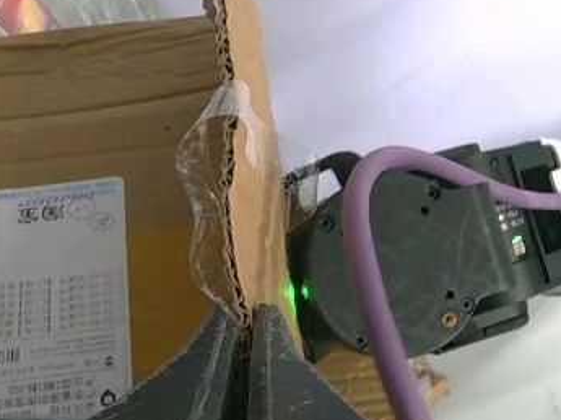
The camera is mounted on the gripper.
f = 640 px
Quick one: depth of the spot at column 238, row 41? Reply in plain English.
From the lens, the spot at column 238, row 41 is about 17 cm away.
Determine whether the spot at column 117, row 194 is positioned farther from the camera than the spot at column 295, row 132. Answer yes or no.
no
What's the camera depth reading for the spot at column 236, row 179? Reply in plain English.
The estimated depth of the spot at column 236, row 179 from the camera is 15 cm.
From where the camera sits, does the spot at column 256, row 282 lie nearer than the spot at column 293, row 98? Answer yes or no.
yes
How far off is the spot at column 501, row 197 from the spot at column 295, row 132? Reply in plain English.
Measured in 3D, the distance from the spot at column 295, row 132 to the spot at column 501, row 197 is 65 cm.
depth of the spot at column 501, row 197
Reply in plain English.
The camera's distance to the spot at column 501, row 197 comes out to 27 cm.
